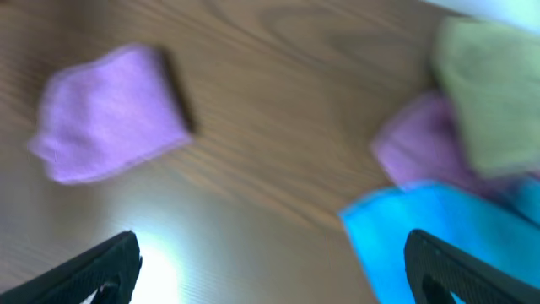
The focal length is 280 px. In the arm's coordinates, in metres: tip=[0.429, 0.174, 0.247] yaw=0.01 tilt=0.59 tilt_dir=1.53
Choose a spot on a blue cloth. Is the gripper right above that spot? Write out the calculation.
Blue cloth: pixel (430, 207)
Where the gripper would land: (262, 211)
Error right in the picture ≈ 0.204 m
Error up in the picture ≈ 0.006 m
Picture right, in the arm's axes = (cos(yaw), sin(yaw)) = (cos(0.01), sin(0.01)) = (1.000, 0.010)
Picture up, in the arm's axes = (-sin(yaw), cos(yaw)) = (-0.010, 1.000)
Move = error right · picture right + error up · picture up = 0.204 · (1.000, 0.010) + 0.006 · (-0.010, 1.000) = (0.204, 0.008) m
Goal = tip + move = (0.429, 0.174) + (0.204, 0.008) = (0.633, 0.182) m
Length of the move = √(0.204² + 0.008²) = 0.204 m
Lined up (within 0.02 m)? 0.204 ≥ 0.02, so no
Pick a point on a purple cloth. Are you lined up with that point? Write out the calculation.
Purple cloth: pixel (111, 123)
Where the gripper would land: (262, 211)
Error right in the picture ≈ -0.175 m
Error up in the picture ≈ 0.101 m
Picture right, in the arm's axes = (cos(yaw), sin(yaw)) = (cos(0.01), sin(0.01)) = (1.000, 0.010)
Picture up, in the arm's axes = (-sin(yaw), cos(yaw)) = (-0.010, 1.000)
Move = error right · picture right + error up · picture up = -0.175 · (1.000, 0.010) + 0.101 · (-0.010, 1.000) = (-0.176, 0.099) m
Goal = tip + move = (0.429, 0.174) + (-0.176, 0.099) = (0.253, 0.273) m
Length of the move = √((-0.176)² + 0.099²) = 0.202 m
Lined up (within 0.02 m)? 0.202 ≥ 0.02, so no
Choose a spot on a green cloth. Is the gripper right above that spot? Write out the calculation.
Green cloth: pixel (486, 59)
Where the gripper would land: (262, 211)
Error right in the picture ≈ 0.285 m
Error up in the picture ≈ 0.191 m
Picture right, in the arm's axes = (cos(yaw), sin(yaw)) = (cos(0.01), sin(0.01)) = (1.000, 0.010)
Picture up, in the arm's axes = (-sin(yaw), cos(yaw)) = (-0.010, 1.000)
Move = error right · picture right + error up · picture up = 0.285 · (1.000, 0.010) + 0.191 · (-0.010, 1.000) = (0.283, 0.194) m
Goal = tip + move = (0.429, 0.174) + (0.283, 0.194) = (0.712, 0.368) m
Length of the move = √(0.283² + 0.194²) = 0.343 m
Lined up (within 0.02 m)? 0.343 ≥ 0.02, so no
